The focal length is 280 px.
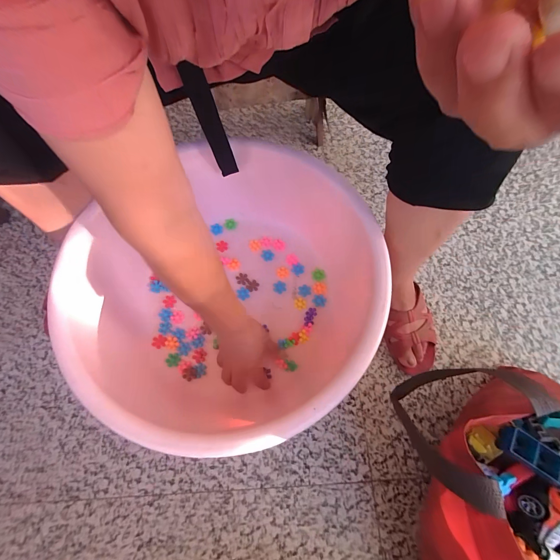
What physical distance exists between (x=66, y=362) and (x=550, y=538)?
0.557 meters

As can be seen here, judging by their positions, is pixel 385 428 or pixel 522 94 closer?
pixel 522 94

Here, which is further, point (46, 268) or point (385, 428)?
point (46, 268)

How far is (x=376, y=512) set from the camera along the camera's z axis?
44.1 cm

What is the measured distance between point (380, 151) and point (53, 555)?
1.009 metres

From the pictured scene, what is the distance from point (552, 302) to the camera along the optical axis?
561mm

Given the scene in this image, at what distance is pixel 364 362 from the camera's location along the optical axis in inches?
13.99

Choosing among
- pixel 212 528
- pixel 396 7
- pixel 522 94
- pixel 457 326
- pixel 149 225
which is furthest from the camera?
pixel 457 326

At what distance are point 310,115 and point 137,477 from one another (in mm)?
833

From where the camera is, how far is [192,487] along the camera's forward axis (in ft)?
1.483

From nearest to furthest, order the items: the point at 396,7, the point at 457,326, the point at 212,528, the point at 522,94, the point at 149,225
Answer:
the point at 522,94, the point at 149,225, the point at 396,7, the point at 212,528, the point at 457,326

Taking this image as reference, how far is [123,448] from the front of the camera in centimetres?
47.2

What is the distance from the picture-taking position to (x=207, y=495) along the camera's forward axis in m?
0.448

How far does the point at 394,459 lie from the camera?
18.41 inches

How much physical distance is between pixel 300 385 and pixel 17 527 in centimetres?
49.7

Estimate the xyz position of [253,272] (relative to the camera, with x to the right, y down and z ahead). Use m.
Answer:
(-0.057, -0.016, 0.584)

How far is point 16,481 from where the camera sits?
1.506 ft

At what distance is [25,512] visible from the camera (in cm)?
44.3

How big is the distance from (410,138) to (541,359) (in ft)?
1.644

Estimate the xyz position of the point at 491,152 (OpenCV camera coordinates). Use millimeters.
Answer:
(239, -144, 313)

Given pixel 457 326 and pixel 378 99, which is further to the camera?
pixel 457 326

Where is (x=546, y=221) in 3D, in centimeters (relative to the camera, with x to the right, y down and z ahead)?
(61.1, -13.4, 63.5)

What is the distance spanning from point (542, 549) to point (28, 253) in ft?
3.027
